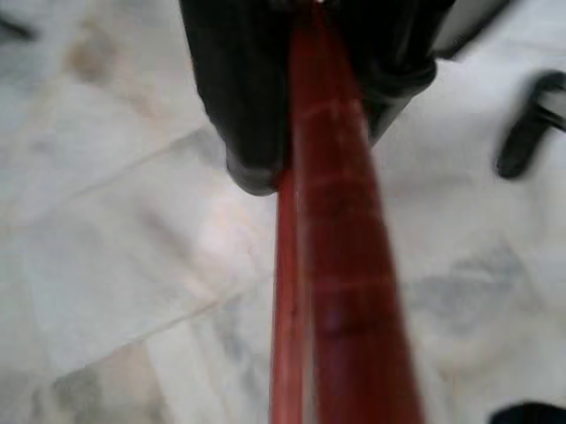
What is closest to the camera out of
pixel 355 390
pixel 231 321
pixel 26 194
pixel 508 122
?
pixel 355 390

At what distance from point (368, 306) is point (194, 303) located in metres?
0.665

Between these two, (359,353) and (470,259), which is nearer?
(359,353)

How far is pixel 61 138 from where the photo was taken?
0.809 metres

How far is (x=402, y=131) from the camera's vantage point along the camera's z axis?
0.620 metres

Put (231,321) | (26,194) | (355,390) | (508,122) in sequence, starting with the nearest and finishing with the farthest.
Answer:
(355,390), (508,122), (231,321), (26,194)

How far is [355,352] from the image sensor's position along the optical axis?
0.079 meters

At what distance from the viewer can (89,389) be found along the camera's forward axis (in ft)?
2.535

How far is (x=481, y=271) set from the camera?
644 millimetres

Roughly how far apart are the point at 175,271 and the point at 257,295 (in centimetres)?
16.9

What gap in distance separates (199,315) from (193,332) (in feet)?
0.128

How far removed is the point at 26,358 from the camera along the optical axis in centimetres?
80.5

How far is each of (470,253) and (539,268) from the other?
4.92 inches

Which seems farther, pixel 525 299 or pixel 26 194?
pixel 26 194

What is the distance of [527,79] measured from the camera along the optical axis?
0.579 m

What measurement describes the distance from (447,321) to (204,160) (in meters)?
0.548

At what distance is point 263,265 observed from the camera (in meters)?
0.679

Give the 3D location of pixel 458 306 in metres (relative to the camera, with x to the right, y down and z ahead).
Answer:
(0.326, 0.167, 0.654)

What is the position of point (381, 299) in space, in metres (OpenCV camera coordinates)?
(0.023, 0.020, 0.084)

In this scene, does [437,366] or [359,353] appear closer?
[359,353]

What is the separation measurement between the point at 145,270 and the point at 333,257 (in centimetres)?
68.9

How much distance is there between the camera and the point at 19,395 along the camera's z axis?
81.3 centimetres

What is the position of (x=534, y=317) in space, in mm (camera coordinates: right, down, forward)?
(465, 188, 648)
